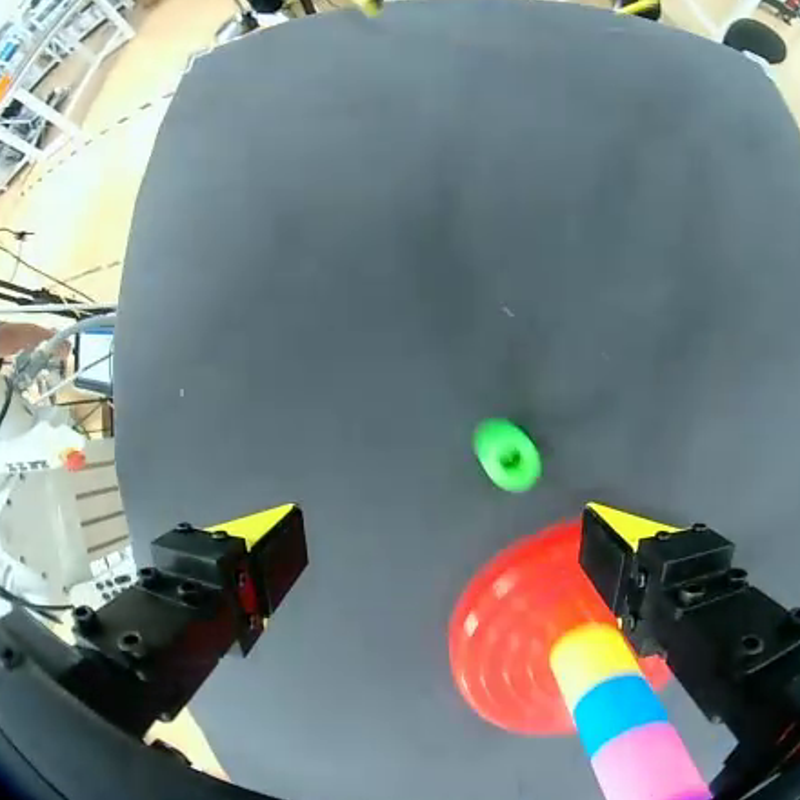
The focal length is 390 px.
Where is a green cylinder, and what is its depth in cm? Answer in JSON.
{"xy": [508, 457], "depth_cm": 15.8}
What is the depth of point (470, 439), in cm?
20.9
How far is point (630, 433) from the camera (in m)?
0.204
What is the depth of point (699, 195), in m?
0.212
